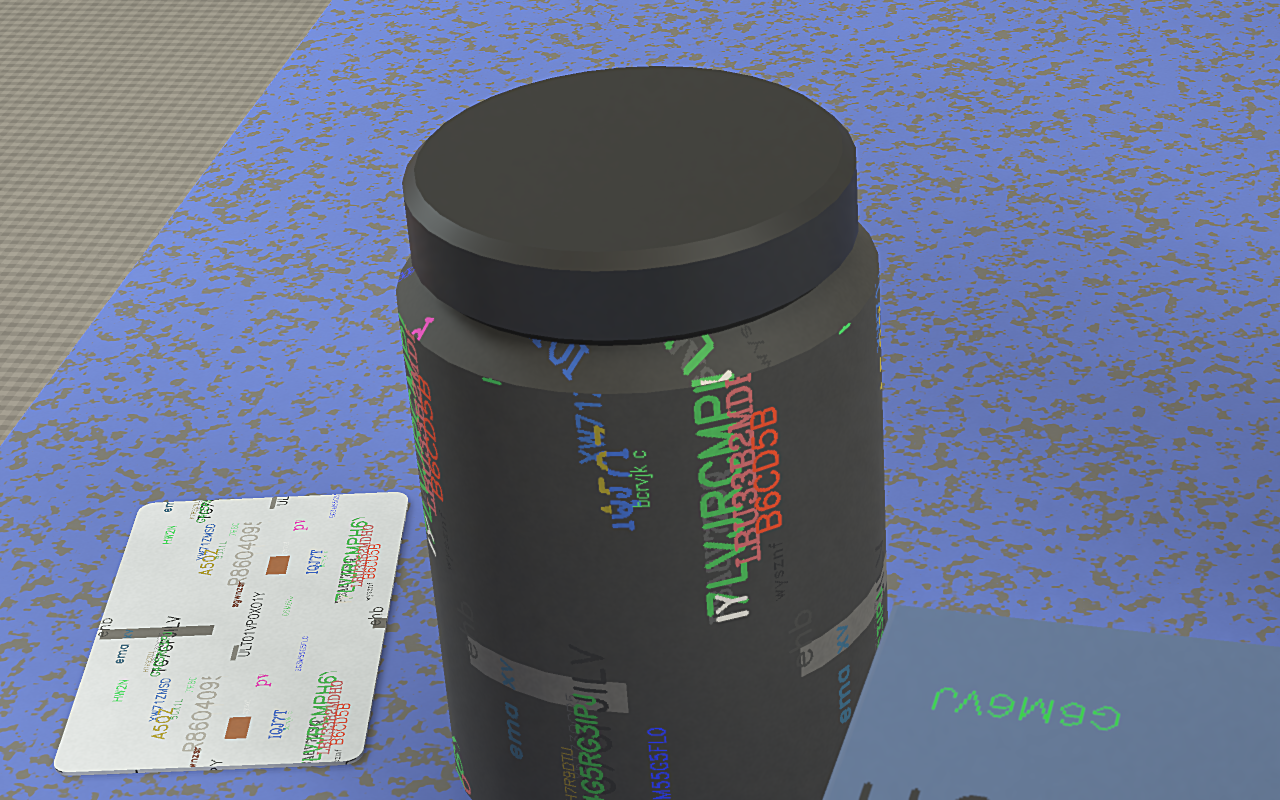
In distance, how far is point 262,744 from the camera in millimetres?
470

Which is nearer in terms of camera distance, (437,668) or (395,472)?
(437,668)

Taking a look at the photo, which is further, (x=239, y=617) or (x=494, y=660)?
(x=239, y=617)

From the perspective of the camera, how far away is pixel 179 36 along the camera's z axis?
9.150 feet

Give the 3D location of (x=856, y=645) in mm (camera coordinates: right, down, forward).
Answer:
(34, 38, 424)

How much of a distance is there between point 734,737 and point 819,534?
0.035m

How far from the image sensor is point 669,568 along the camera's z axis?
397 millimetres

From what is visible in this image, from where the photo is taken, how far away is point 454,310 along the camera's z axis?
396 millimetres

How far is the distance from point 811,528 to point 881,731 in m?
0.131

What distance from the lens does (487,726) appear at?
0.427 meters

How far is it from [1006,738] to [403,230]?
387 mm

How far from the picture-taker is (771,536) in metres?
0.399

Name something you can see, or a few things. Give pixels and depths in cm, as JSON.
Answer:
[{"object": "jar", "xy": [647, 435], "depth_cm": 38.5}]

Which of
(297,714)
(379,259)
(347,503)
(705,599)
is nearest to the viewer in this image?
(705,599)

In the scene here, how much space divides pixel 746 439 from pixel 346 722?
119 mm

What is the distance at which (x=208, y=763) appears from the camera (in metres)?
0.466

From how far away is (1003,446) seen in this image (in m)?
0.539

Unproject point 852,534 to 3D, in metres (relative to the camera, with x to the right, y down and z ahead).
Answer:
(0.032, 0.020, 0.413)
